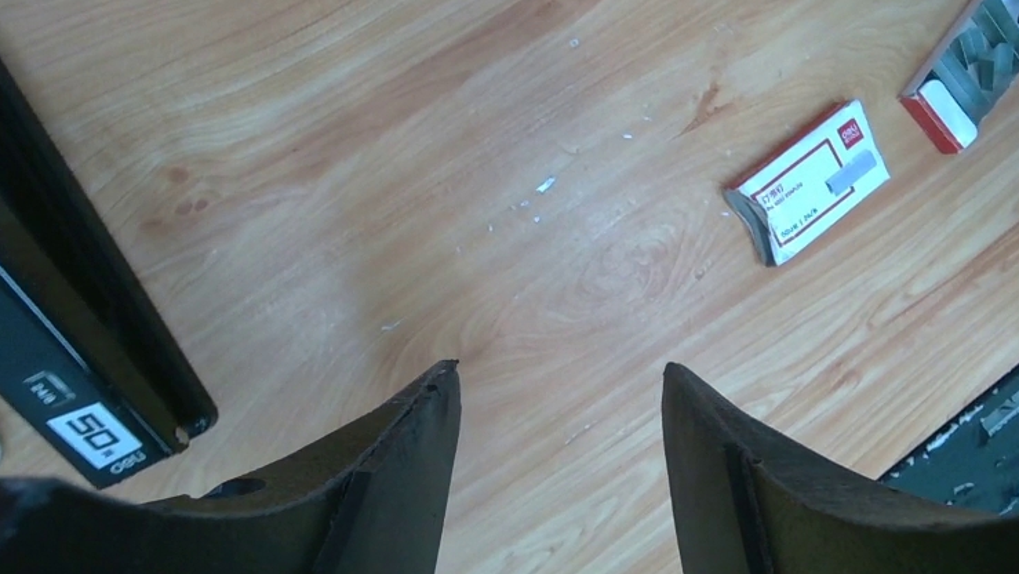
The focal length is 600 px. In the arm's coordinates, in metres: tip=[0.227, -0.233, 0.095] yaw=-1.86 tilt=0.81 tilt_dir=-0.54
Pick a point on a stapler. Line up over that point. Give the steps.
Stapler: pixel (66, 319)
Going straight down, the gripper lands at: (503, 323)
Error right in the image ≈ -0.126 m
Error up in the image ≈ 0.010 m
Image right, in the arm's axes = (cos(yaw), sin(yaw)) = (cos(-1.86), sin(-1.86)) = (-0.285, -0.958)
Image up, in the arm's axes = (-sin(yaw), cos(yaw)) = (0.958, -0.285)
Move = error right · image right + error up · image up = -0.126 · (-0.285, -0.958) + 0.010 · (0.958, -0.285) = (0.045, 0.118) m
New position = tip + move = (0.227, -0.233) + (0.045, 0.118) = (0.272, -0.115) m
Length of the move = √(0.045² + 0.118²) = 0.126 m
Lined up before moving (within 0.02 m)? 0.126 ≥ 0.02, so no
